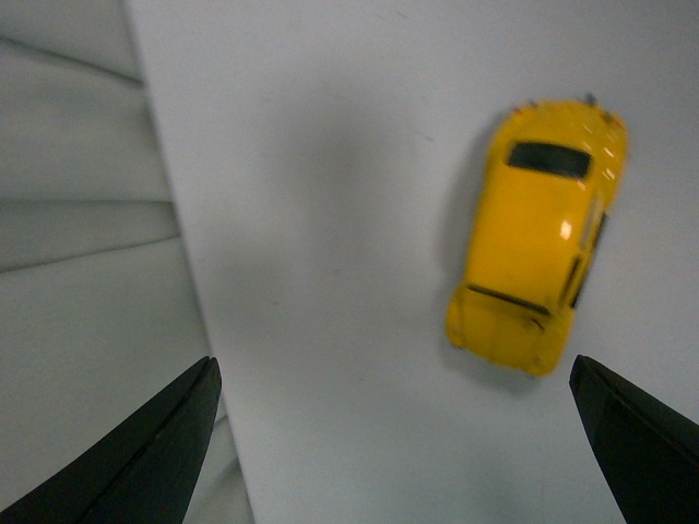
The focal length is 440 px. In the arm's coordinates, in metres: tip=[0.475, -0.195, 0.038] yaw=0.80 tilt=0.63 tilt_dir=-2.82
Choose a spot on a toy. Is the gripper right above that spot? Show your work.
Toy: at (557, 153)
Going straight down, the gripper lands at: (475, 289)
Offset right in the picture ≈ 0.021 m
Offset up in the picture ≈ 0.049 m
Picture right, in the arm's axes = (cos(yaw), sin(yaw)) = (cos(0.80), sin(0.80)) = (0.697, 0.717)
Picture up, in the arm's axes = (-sin(yaw), cos(yaw)) = (-0.717, 0.697)
Move = offset right × picture right + offset up × picture up = 0.021 × (0.697, 0.717) + 0.049 × (-0.717, 0.697) = (-0.020, 0.049) m
New position = tip + move = (0.475, -0.195) + (-0.020, 0.049) = (0.455, -0.146) m
Length of the move = √((-0.020)² + 0.049²) = 0.053 m
Lined up (within 0.02 m)? 0.053 ≥ 0.02, so no
